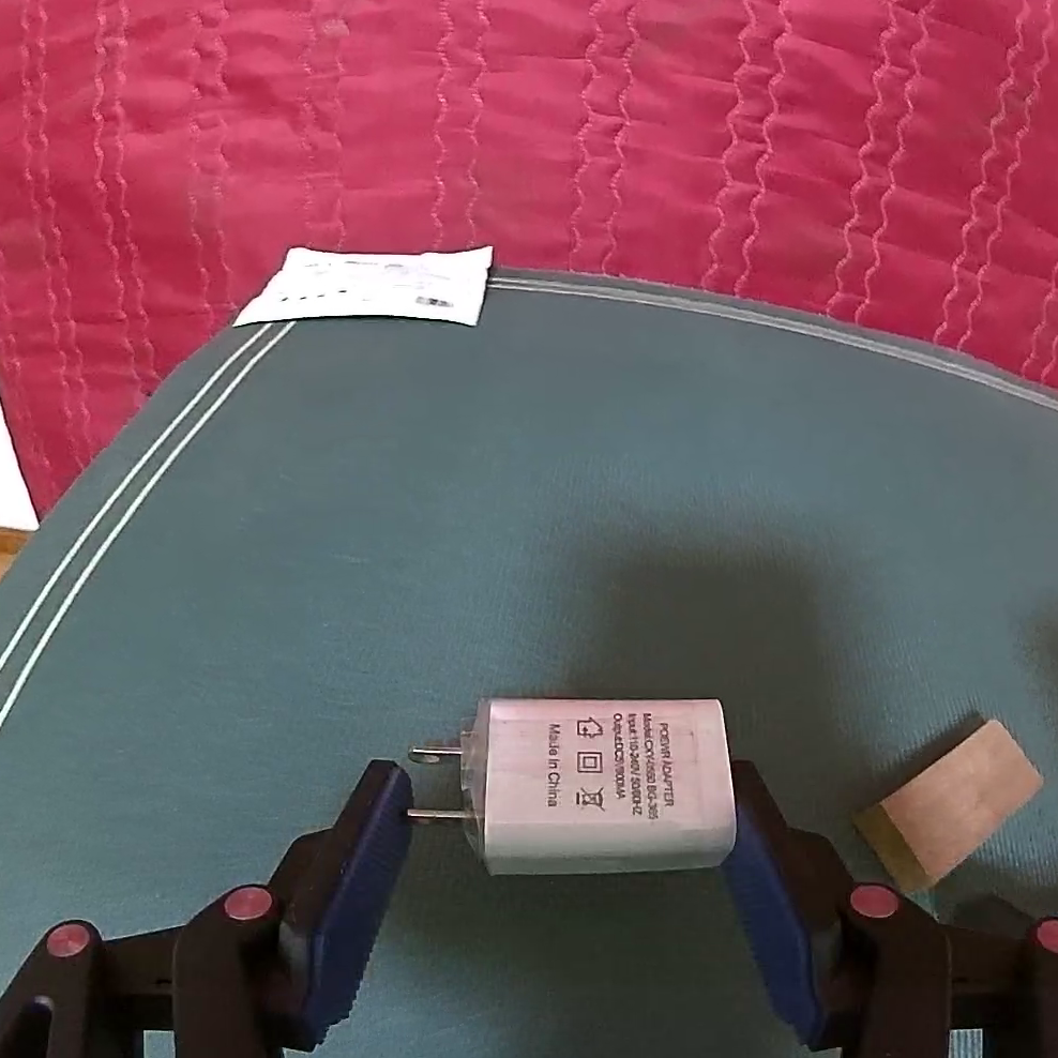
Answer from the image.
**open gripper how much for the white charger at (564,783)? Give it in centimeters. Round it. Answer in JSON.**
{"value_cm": 3}

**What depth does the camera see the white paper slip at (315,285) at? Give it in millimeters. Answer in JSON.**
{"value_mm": 363}

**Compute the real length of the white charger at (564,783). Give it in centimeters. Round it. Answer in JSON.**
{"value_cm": 5}

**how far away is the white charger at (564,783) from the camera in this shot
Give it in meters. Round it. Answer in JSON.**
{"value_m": 0.11}

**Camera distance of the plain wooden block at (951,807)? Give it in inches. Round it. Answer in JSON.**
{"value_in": 6}

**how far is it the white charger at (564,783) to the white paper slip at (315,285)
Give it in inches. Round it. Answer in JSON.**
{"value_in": 15}

